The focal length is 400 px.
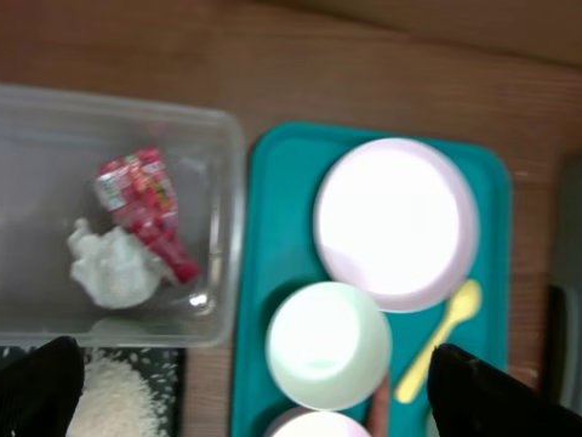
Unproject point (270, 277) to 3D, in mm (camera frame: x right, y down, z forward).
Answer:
(-22, 61, 412)

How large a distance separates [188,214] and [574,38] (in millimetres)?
475

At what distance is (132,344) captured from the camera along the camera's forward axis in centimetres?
28.3

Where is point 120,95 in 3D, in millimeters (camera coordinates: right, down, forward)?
(-175, -126, 389)

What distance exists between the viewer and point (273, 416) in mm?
401

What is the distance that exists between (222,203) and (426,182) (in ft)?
0.769

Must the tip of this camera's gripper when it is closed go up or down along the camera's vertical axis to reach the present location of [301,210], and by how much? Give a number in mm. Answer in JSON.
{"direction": "up", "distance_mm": 42}

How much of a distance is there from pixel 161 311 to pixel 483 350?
1.190ft

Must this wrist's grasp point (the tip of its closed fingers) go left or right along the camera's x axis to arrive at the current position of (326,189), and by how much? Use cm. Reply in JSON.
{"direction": "right", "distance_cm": 4.6}

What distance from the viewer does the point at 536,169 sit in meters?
0.511

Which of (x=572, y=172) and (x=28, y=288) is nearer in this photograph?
(x=28, y=288)

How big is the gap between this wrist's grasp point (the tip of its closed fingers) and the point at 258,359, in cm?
32.7

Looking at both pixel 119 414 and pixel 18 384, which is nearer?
pixel 18 384

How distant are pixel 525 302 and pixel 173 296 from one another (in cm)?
41.0

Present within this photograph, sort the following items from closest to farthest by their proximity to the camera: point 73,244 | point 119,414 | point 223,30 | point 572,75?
point 73,244 → point 119,414 → point 223,30 → point 572,75

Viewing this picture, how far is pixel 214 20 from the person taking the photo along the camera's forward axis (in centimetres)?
42.1

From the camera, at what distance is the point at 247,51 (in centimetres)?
42.8

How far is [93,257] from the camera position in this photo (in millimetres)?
337

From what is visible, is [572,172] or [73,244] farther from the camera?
[572,172]

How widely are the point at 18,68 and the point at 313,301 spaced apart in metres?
0.372

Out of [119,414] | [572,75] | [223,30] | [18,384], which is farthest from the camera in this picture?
[572,75]

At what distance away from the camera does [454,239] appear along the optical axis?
0.458 m

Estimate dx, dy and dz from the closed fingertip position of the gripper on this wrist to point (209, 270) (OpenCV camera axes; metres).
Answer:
(-0.074, 0.018, 0.299)

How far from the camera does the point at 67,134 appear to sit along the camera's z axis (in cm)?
36.2

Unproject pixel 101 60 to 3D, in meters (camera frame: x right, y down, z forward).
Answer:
(-0.195, -0.163, 0.387)

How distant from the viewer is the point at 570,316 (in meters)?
0.469

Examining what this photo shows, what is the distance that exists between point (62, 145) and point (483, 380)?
0.400 m
